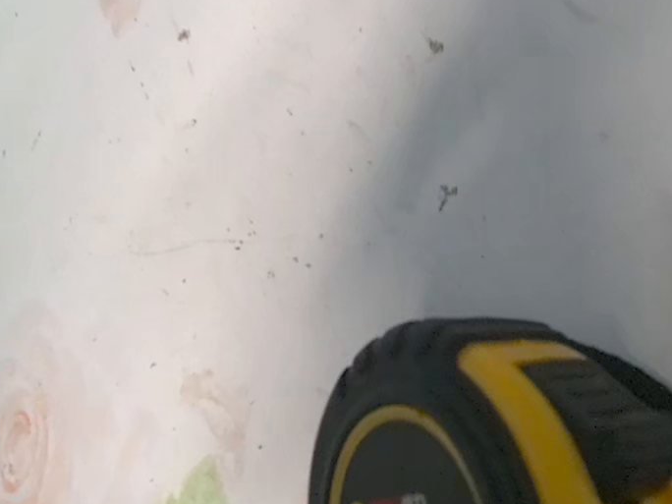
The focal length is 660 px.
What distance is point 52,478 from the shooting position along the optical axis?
23.0 cm

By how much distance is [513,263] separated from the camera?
0.427ft

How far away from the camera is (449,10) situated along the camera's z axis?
14.4 centimetres

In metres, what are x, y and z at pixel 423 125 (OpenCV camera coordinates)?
(0.021, -0.026, 0.147)

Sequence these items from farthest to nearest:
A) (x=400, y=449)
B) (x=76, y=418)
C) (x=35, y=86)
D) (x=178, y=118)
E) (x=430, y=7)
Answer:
(x=35, y=86) → (x=76, y=418) → (x=178, y=118) → (x=430, y=7) → (x=400, y=449)

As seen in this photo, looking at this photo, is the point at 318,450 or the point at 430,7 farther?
the point at 430,7

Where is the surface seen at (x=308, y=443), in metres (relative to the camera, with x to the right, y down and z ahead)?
(-0.005, 0.042, 0.161)

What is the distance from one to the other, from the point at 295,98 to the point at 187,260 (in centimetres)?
5.5

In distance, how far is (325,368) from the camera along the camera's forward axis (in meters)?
0.159

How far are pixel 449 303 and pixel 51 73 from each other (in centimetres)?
18.5

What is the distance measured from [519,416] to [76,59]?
213mm

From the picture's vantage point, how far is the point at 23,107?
0.871 ft

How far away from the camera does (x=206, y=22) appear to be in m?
0.198

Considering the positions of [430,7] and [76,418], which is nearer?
[430,7]

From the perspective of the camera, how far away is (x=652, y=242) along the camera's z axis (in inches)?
4.45

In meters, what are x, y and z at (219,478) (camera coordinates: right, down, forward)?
(-0.029, 0.055, 0.180)

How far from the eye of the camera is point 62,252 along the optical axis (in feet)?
0.779

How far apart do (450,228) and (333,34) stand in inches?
2.30

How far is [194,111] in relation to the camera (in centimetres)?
19.9

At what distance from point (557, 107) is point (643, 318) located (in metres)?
0.041

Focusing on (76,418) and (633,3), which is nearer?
(633,3)

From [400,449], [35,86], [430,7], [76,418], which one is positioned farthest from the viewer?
[35,86]
